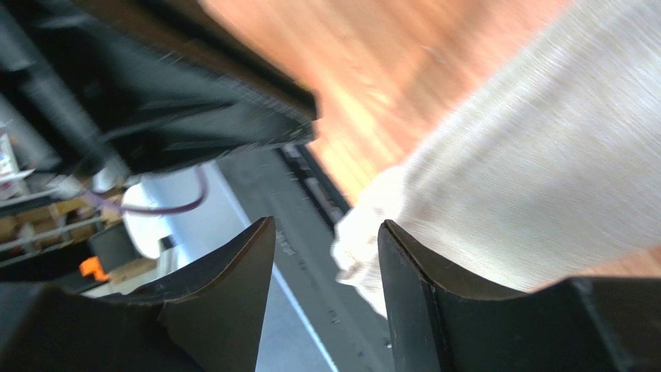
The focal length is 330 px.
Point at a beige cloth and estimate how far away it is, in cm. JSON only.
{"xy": [524, 191], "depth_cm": 14.7}
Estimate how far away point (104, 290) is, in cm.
315.9
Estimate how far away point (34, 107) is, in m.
0.118
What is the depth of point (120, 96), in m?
0.124
